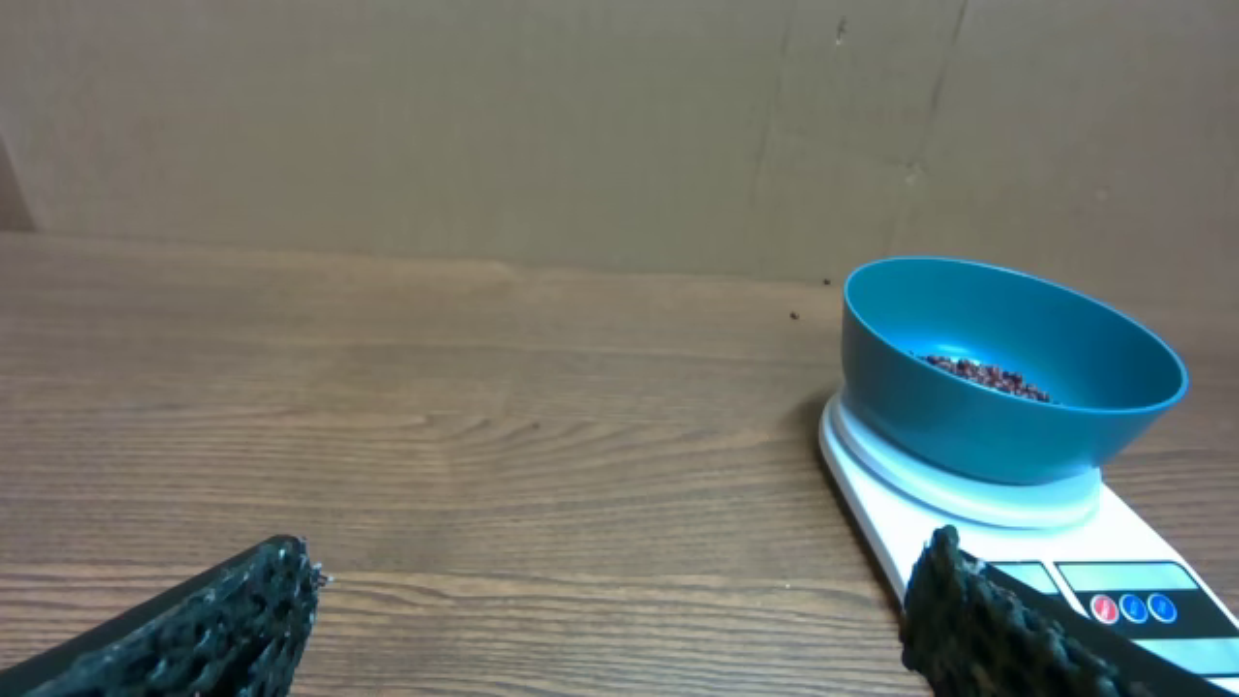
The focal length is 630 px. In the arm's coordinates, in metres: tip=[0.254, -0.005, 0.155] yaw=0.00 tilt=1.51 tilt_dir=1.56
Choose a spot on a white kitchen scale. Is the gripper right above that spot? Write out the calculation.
White kitchen scale: pixel (1059, 533)
Spot straight below the gripper: below the image
Offset right in the image ≈ 0.239 m
Offset up in the image ≈ 0.164 m
Image right, in the arm's axes = (cos(yaw), sin(yaw)) = (cos(0.00), sin(0.00)) = (1.000, 0.000)
Image up, in the arm's axes = (-sin(yaw), cos(yaw)) = (0.000, 1.000)
Move = offset right * image right + offset up * image up = 0.239 * (1.000, 0.000) + 0.164 * (0.000, 1.000) = (0.239, 0.164) m
New position = tip + move = (0.254, -0.005) + (0.239, 0.164) = (0.493, 0.159) m
Length of the move = sqrt(0.239^2 + 0.164^2) = 0.290 m
Lined up (within 0.02 m)? 0.290 >= 0.02, so no
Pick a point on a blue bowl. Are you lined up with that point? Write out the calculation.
Blue bowl: pixel (953, 308)
Spot straight below the gripper: below the image
Offset right in the image ≈ 0.231 m
Offset up in the image ≈ 0.312 m
Image right, in the arm's axes = (cos(yaw), sin(yaw)) = (cos(0.00), sin(0.00)) = (1.000, 0.000)
Image up, in the arm's axes = (-sin(yaw), cos(yaw)) = (0.000, 1.000)
Move = offset right * image right + offset up * image up = 0.231 * (1.000, 0.000) + 0.312 * (0.000, 1.000) = (0.231, 0.312) m
New position = tip + move = (0.254, -0.005) + (0.231, 0.312) = (0.485, 0.307) m
Length of the move = sqrt(0.231^2 + 0.312^2) = 0.388 m
Lined up (within 0.02 m)? 0.388 >= 0.02, so no
